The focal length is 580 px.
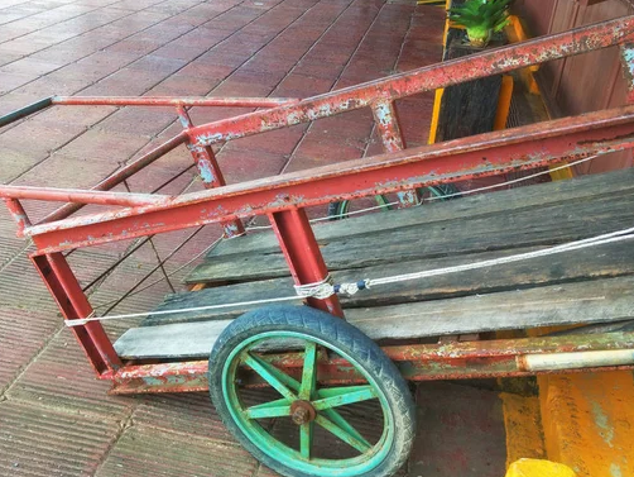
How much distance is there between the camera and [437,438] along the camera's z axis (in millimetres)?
2267

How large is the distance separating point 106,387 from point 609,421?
2.07m

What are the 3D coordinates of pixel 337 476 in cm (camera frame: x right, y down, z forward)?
(7, 83, 204)

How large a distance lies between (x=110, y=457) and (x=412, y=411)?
4.13 feet

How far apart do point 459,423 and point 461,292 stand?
586mm

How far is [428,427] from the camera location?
7.59 feet

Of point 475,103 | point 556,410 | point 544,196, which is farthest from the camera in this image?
point 475,103

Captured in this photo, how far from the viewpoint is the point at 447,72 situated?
2.12m

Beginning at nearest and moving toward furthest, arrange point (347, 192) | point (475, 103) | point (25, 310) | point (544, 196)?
point (347, 192)
point (544, 196)
point (25, 310)
point (475, 103)

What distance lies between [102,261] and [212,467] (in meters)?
1.67

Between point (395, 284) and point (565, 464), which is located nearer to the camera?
point (565, 464)

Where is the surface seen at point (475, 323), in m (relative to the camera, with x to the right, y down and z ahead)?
(0.52, 0.27, 1.87)

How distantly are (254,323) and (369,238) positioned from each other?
952 mm

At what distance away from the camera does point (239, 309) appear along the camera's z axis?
7.97 ft

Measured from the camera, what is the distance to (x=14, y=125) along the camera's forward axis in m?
5.11

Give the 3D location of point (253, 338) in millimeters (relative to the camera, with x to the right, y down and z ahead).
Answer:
(-208, 326, 1904)

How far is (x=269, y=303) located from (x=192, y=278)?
58cm

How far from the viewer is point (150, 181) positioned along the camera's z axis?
4.30 metres

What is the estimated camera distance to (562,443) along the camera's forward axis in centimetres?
198

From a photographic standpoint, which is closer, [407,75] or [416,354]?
[416,354]

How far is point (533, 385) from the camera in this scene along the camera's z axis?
2454 mm

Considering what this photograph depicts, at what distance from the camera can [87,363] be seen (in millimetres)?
2763

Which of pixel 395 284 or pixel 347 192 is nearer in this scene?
pixel 347 192
